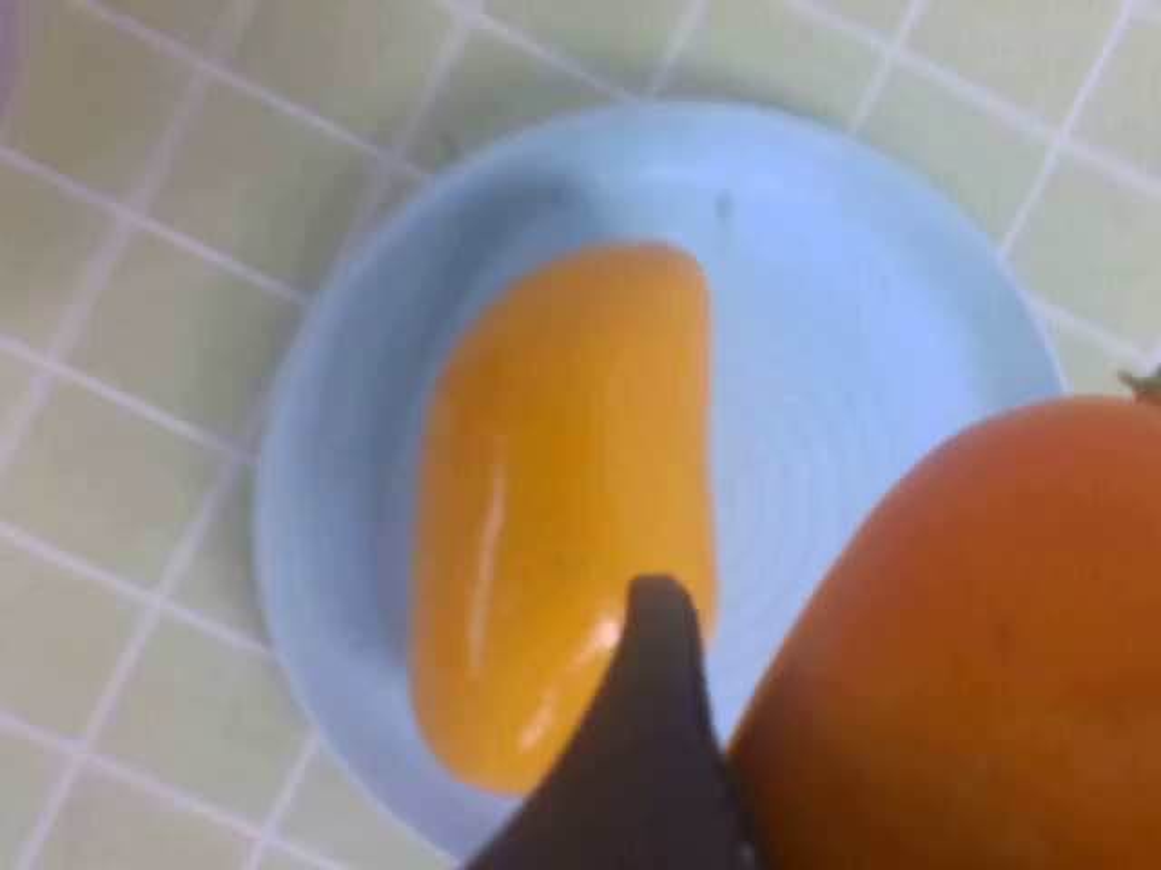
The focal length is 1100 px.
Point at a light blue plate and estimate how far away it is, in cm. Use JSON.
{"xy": [873, 325], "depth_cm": 27.7}
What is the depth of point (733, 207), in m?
0.270
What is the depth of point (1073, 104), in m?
0.289
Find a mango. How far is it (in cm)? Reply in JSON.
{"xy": [566, 457], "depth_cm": 21.1}
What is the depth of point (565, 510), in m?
0.209
